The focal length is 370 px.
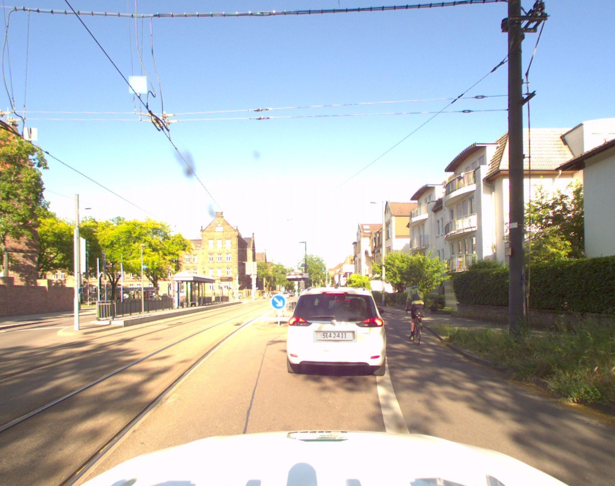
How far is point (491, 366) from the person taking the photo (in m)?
7.23

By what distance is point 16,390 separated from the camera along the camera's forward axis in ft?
19.4

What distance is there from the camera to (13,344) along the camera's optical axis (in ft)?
38.2

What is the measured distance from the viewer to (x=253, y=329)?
48.6ft

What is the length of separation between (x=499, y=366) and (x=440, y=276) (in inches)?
861

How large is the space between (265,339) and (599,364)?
9.01 metres

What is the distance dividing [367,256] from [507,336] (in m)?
60.1

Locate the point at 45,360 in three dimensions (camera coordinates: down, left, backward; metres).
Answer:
(2.83, 6.34, -8.84)

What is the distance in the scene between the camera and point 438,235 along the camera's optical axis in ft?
112

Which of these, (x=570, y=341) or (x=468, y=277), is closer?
(x=570, y=341)

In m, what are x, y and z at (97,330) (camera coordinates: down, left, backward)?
(3.61, 8.66, -15.15)

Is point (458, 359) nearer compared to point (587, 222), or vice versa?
point (458, 359)

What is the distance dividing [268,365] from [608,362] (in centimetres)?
571

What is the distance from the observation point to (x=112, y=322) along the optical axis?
17.4m

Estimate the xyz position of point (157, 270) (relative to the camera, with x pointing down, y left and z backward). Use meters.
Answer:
(4.01, 21.51, -53.77)

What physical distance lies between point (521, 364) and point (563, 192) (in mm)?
17443

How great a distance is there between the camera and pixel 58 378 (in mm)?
6669

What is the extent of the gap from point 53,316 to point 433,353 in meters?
28.3

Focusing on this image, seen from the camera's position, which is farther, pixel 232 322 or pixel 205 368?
pixel 232 322

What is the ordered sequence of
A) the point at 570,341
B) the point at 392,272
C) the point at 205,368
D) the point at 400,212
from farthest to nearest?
the point at 400,212, the point at 392,272, the point at 205,368, the point at 570,341

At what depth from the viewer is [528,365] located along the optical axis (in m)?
6.07

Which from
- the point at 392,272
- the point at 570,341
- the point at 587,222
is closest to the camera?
the point at 570,341

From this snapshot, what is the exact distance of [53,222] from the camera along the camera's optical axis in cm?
5708
